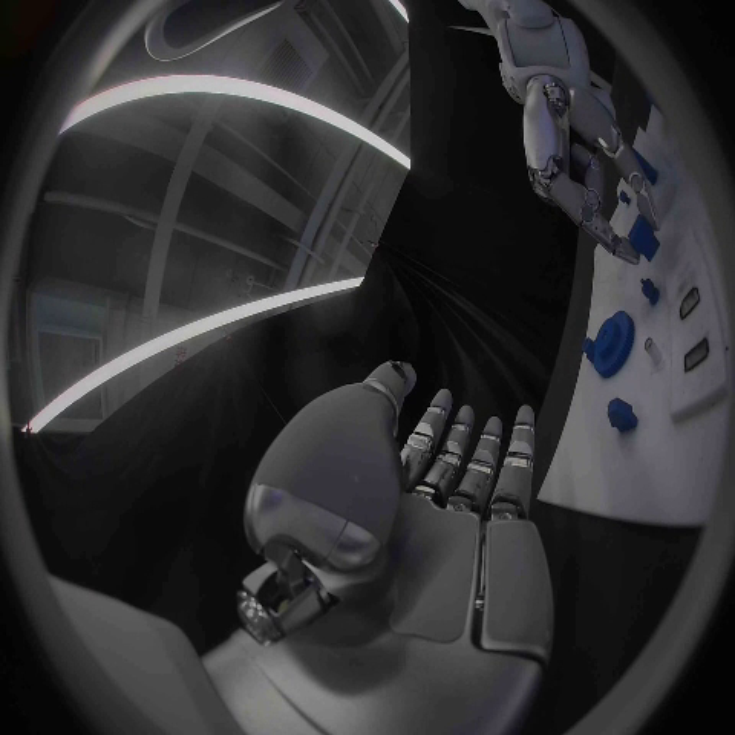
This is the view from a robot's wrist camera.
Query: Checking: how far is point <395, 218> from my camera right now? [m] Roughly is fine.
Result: ~1.5m
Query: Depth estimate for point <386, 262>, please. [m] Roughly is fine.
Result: ~1.5m
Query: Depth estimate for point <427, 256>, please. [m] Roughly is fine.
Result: ~1.3m
